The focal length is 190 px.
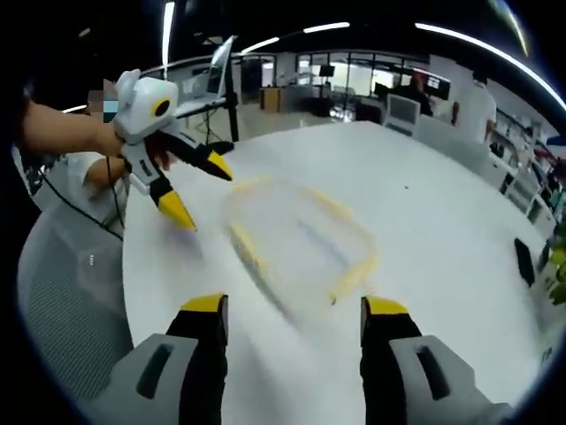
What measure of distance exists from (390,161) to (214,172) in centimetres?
49.1

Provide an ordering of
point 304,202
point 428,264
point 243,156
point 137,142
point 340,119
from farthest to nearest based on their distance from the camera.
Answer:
point 340,119 > point 243,156 > point 304,202 > point 428,264 > point 137,142

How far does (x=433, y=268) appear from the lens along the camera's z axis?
0.710ft

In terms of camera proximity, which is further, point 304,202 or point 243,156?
point 243,156

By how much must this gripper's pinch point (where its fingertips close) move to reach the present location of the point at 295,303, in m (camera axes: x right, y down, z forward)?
(-0.005, 0.044, 0.067)

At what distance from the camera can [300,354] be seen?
0.150 metres

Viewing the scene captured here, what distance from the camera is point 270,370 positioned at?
136mm

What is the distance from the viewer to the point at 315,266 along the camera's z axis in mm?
233

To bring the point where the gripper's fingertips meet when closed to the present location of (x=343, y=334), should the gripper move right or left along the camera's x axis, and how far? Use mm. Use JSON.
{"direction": "right", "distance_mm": 45}

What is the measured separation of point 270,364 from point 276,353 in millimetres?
14

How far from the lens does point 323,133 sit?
0.670 m

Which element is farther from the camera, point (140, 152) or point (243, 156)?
point (243, 156)

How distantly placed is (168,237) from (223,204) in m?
0.117

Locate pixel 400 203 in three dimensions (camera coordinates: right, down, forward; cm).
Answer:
(22.4, -2.5, 33.6)

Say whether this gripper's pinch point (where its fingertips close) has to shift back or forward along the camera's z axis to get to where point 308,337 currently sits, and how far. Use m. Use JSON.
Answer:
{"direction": "forward", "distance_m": 0.036}

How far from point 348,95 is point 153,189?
559.4cm

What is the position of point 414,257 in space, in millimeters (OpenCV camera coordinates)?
(189, 64, 236)

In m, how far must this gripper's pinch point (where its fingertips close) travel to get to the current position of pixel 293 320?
0.078

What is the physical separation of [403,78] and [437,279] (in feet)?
18.835

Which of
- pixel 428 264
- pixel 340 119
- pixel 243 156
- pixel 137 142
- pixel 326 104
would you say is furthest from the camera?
pixel 326 104

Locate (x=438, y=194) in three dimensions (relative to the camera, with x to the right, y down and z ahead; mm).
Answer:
(381, -54, 372)

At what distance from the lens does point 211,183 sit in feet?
1.257

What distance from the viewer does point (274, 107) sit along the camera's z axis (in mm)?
4365

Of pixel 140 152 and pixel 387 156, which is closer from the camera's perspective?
pixel 140 152

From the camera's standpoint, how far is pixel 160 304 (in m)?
0.177

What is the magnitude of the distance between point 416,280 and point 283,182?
0.984 ft

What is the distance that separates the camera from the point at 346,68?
3.842 meters
